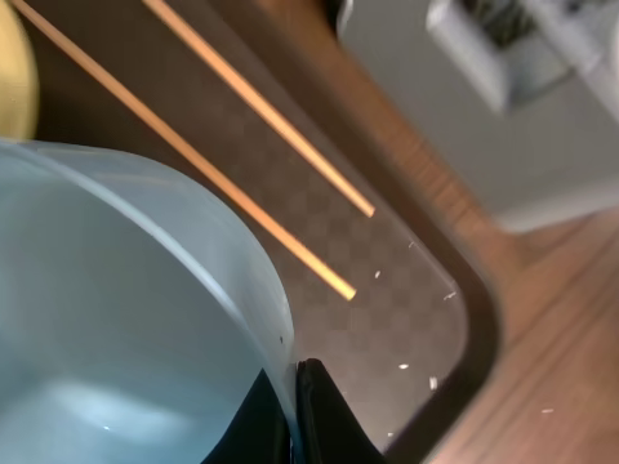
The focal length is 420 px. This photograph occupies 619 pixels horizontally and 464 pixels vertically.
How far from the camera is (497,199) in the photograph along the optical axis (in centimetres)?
24.4

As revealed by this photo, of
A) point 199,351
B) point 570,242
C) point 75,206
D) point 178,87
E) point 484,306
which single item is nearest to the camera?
point 75,206

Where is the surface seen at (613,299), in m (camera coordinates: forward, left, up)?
(0.274, -0.192, -0.043)

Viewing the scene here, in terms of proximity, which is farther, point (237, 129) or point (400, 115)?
point (400, 115)

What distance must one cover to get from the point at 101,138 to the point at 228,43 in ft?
0.282

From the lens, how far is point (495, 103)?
204 millimetres

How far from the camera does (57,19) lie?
20.5 centimetres

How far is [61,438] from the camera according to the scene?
12.5 cm

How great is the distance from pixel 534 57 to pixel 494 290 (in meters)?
0.120

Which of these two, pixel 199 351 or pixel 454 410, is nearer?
pixel 199 351

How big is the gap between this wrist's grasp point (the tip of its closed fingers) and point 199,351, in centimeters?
4.3

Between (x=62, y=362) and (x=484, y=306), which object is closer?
(x=62, y=362)

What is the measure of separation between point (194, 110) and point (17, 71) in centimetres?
8.2

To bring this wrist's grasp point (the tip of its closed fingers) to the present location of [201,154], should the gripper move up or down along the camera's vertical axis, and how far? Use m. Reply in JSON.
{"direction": "up", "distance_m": 0.074}

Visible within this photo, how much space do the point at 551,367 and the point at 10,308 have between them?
0.274 metres

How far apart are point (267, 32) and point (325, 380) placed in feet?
0.692

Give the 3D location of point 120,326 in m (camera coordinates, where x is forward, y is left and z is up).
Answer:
(0.126, 0.058, -0.029)

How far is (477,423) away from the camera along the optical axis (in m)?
0.235

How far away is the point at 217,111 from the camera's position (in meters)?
0.220

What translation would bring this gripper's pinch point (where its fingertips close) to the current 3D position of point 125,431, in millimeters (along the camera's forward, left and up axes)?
(38, 54, -31)

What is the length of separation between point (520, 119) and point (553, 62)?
0.031 m

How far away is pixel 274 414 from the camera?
0.069 m

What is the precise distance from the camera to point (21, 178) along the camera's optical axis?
3.91 inches

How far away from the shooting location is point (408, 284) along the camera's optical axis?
9.28 inches

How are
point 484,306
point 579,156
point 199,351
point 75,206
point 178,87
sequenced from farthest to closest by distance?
point 484,306 → point 178,87 → point 579,156 → point 199,351 → point 75,206

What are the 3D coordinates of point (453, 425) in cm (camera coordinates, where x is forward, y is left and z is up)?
(22.4, -7.5, -10.2)

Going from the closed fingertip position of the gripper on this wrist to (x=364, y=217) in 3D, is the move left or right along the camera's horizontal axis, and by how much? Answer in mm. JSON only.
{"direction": "right", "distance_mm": 36}
